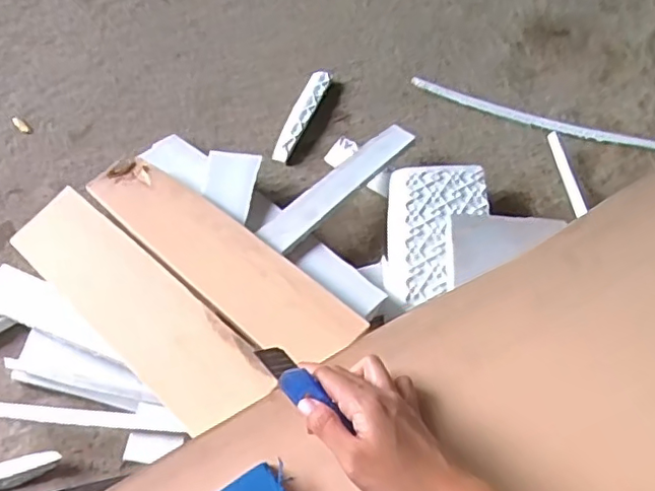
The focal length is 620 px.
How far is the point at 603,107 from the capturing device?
653 mm

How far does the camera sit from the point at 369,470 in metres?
0.348

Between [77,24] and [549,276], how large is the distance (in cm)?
58.8

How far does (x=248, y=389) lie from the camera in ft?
1.435

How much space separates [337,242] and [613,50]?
38.2 centimetres

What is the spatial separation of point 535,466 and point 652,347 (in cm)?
12.7

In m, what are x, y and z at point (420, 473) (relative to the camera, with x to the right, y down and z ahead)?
(0.052, 0.127, 0.345)

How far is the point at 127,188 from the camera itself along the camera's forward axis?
0.557m

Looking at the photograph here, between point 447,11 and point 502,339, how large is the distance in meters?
0.431

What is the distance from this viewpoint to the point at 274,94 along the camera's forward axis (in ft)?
2.195

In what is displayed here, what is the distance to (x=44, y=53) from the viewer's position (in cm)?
69.0

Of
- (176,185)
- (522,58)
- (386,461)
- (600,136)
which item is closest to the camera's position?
(386,461)

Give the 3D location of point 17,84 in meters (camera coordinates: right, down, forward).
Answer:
(-0.341, -0.177, 0.668)

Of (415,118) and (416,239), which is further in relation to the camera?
(415,118)

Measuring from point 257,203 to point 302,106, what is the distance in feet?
0.448

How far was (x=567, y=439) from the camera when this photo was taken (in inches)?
16.43

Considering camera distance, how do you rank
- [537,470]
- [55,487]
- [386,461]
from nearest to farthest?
[386,461], [537,470], [55,487]

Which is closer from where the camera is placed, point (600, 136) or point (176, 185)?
point (176, 185)

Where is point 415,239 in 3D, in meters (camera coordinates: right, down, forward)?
(0.077, -0.005, 0.544)

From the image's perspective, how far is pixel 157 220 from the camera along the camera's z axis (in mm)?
539

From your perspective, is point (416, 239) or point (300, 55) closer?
point (416, 239)

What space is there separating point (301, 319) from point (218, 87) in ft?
1.037

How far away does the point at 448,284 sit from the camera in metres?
0.525
